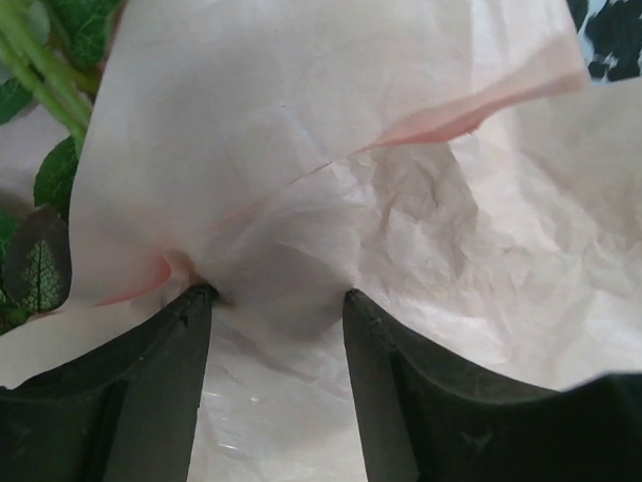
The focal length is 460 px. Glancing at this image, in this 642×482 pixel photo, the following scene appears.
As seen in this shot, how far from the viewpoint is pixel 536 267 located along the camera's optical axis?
146mm

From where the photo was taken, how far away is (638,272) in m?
0.150

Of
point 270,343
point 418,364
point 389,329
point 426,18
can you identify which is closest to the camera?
point 418,364

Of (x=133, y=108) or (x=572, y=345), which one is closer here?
(x=133, y=108)

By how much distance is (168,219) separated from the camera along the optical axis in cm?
13.0

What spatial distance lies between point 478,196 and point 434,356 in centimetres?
6.3

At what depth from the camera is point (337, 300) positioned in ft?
0.476

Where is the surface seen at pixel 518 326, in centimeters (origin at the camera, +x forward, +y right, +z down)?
(15.0, 6.3, 2.7)

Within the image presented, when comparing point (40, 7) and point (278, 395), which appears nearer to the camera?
point (40, 7)

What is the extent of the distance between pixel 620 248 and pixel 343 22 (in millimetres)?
110

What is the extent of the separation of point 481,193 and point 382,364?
0.068 meters

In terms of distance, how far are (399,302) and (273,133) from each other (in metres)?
0.065

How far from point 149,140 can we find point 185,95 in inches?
0.62

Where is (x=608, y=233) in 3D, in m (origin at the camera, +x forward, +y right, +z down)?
(0.148, 0.089, -0.002)

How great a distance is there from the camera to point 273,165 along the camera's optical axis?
0.426ft

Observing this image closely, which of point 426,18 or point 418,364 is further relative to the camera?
point 426,18

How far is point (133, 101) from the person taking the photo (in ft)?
0.385

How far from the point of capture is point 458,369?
0.268 ft

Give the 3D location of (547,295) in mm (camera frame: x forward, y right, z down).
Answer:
(149, 71, 17)

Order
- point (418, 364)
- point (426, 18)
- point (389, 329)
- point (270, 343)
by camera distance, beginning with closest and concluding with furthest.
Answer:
point (418, 364)
point (389, 329)
point (426, 18)
point (270, 343)

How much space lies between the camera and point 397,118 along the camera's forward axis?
0.133 m

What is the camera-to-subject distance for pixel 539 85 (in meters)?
0.140

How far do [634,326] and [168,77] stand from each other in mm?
163
